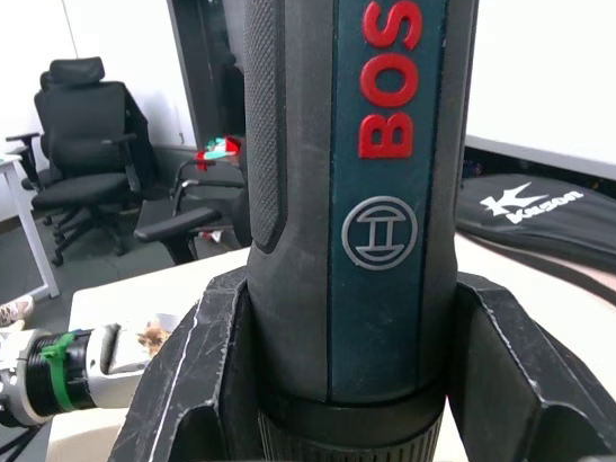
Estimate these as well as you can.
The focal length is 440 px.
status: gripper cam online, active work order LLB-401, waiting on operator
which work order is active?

LLB-401

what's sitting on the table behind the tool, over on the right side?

a black case with white lettering

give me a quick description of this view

A dark Bosch tool with red lettering stands between black gripper fingers, with a white table, a black case, part of a robot arm and black office chairs behind it.

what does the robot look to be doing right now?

It seems to be gripping or closing in on a Bosch tool with its black gripper fingers.

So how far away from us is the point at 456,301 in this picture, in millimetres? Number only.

79

